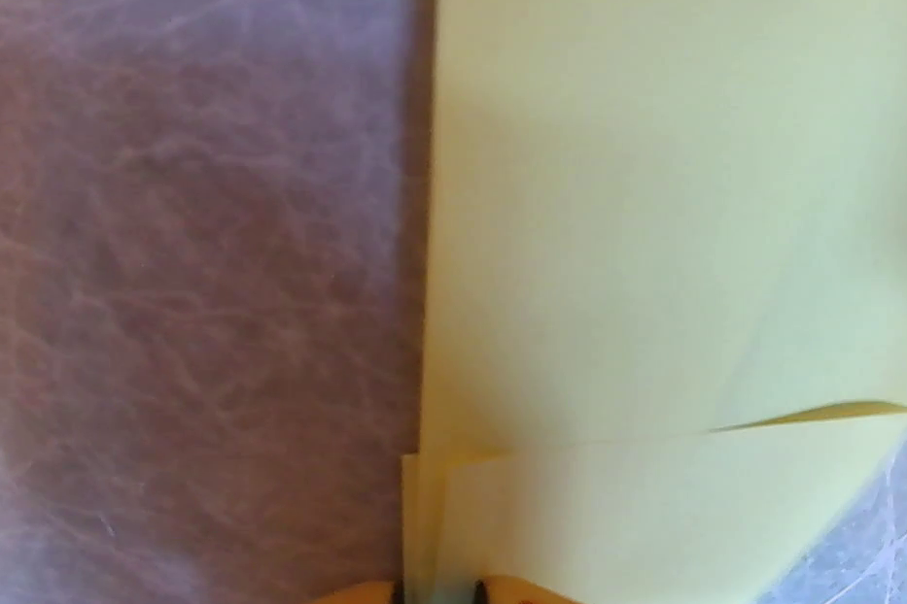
Q: How big is the sideways gap from the hand to the thin pale yellow paper sheet located at (674,135), and which way? Tell me briefly.
A: Maybe 1.6 in right.
Q: How far forward is the thin pale yellow paper sheet located at (674,135), measured from the fingertips along where the gripper points? Tell me briefly.
A: 0.7 in.
Q: What is the up/down distance the TCP must travel in the tool frame to align with the thin pale yellow paper sheet located at (674,135)? Tell me briefly.
A: Should be 2.4 in up.
